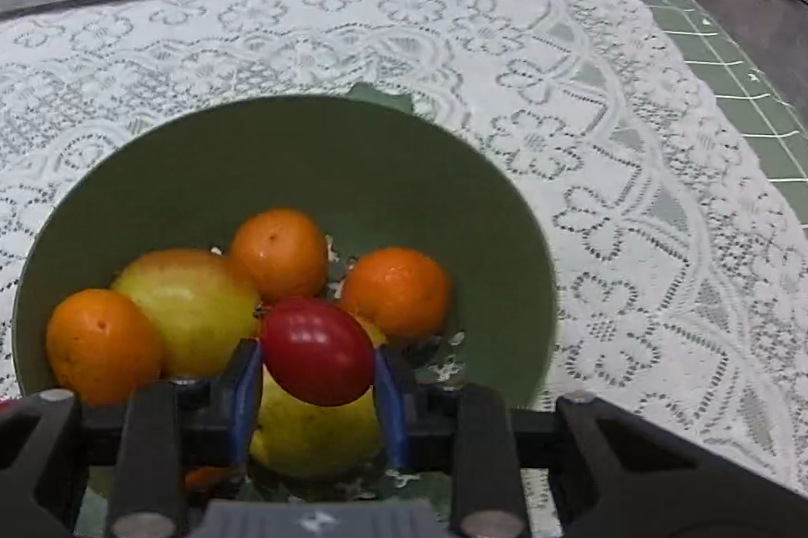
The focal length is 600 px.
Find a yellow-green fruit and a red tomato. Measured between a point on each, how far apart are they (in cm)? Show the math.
Yellow-green fruit: at (299, 439), depth ≈ 19.5 cm
Red tomato: at (317, 349), depth ≈ 14.0 cm
Gap across the image ≈ 4.5 cm
Depth gap = 19.5 - 14.0 = 5.5 cm
Straight-line distance = √(gap across the image² + depth gap²) = √(4.5² + 5.5²) = 7.1 cm
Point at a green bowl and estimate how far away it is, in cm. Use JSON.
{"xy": [375, 174], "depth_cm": 28.1}
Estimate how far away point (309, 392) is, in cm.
14.1
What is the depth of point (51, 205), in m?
0.35
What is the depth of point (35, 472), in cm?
6.5
